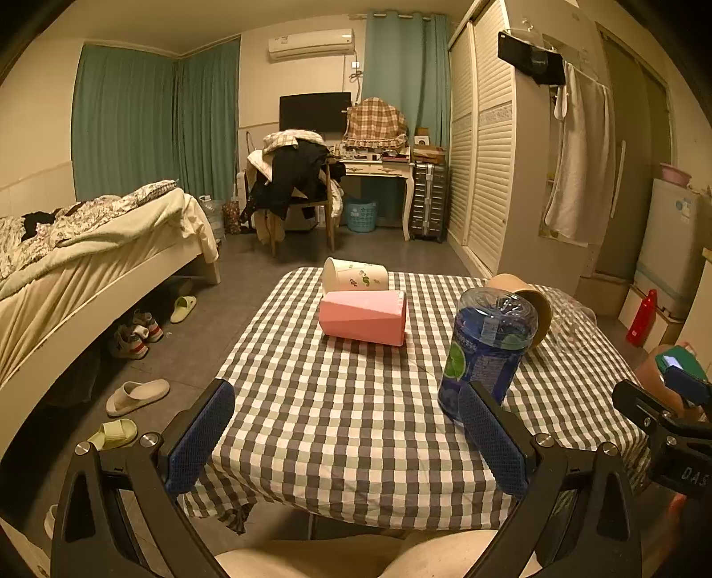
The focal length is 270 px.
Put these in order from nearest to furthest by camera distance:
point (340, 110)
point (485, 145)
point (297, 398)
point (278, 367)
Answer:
point (297, 398), point (278, 367), point (485, 145), point (340, 110)

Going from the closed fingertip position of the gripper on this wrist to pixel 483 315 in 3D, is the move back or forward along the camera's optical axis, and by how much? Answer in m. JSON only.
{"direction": "forward", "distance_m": 0.050}

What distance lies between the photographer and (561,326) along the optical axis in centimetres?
35.0

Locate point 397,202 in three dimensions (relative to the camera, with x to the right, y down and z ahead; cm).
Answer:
(50.9, -101.0, 254.7)

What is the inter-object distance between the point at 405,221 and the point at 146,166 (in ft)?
9.623

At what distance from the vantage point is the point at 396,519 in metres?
0.158

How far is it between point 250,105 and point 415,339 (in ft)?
10.526

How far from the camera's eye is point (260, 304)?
141.7 centimetres

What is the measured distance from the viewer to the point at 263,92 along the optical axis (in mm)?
2211

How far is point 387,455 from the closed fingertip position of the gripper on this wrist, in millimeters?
110

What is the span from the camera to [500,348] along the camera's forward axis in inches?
6.89

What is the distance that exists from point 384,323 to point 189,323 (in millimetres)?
1275

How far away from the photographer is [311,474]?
18.0cm

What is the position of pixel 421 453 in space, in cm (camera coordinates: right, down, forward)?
(6.1, 12.1, 19.2)

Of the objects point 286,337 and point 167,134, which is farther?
point 167,134

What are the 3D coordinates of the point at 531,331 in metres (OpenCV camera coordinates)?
(0.139, 0.020, 0.170)

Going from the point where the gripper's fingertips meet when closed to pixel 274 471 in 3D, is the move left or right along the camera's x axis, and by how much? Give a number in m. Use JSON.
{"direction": "left", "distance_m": 0.056}

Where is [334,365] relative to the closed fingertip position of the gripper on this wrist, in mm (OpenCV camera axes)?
(-12, 31, 162)

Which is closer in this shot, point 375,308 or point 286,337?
point 375,308

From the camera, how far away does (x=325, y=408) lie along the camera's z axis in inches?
9.48

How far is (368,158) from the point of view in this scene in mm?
2170

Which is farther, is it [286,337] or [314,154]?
[314,154]

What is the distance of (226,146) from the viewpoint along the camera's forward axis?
8.573ft

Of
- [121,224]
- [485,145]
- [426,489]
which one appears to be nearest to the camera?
[426,489]

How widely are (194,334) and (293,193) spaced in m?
1.051

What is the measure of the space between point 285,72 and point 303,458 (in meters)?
3.255

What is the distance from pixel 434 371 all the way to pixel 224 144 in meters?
3.404
